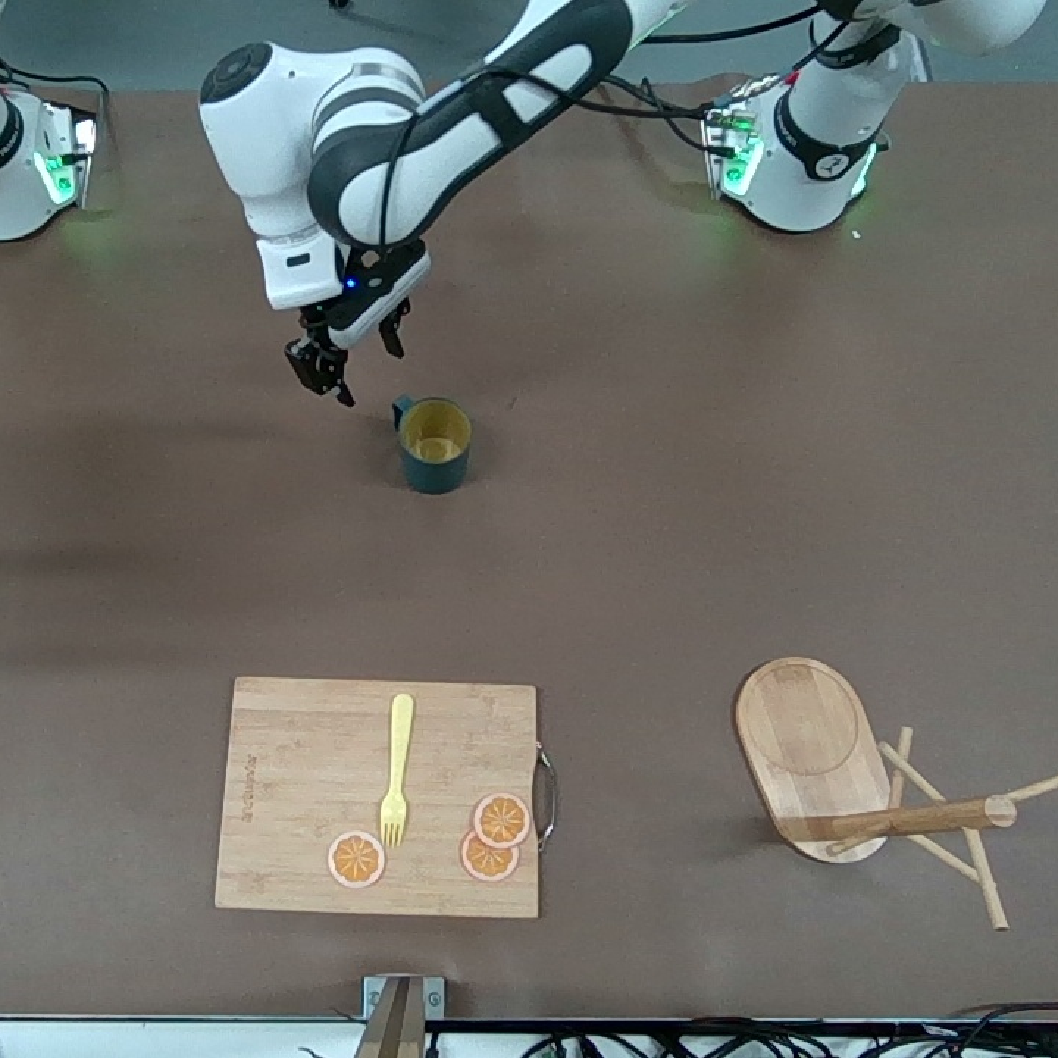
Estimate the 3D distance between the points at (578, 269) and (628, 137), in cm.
23.2
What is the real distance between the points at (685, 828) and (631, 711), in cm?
13.0
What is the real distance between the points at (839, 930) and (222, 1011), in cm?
62.5
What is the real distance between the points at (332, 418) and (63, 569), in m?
0.365
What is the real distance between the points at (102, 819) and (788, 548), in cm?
82.4
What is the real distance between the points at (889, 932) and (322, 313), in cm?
83.4
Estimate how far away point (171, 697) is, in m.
1.076
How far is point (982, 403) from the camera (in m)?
1.185
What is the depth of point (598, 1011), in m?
0.954
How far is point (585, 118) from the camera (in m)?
1.348
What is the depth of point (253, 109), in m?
0.733
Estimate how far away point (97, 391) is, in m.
1.213
